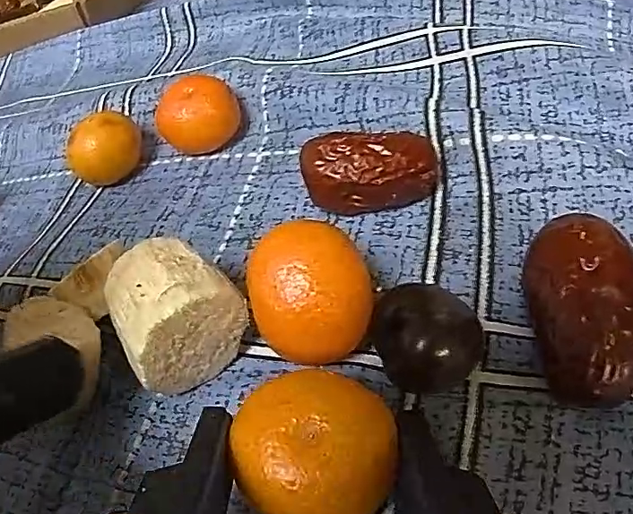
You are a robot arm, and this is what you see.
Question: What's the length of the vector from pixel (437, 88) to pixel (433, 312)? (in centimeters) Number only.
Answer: 12.9

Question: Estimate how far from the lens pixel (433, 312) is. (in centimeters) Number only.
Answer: 12.6

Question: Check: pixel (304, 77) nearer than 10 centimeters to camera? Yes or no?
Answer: No.

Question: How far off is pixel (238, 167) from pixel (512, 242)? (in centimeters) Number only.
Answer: 10.7

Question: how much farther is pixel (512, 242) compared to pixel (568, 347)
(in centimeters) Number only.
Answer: 4.8

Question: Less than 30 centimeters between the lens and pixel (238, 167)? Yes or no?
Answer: Yes.

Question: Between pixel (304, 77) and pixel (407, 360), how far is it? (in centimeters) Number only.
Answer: 13.5

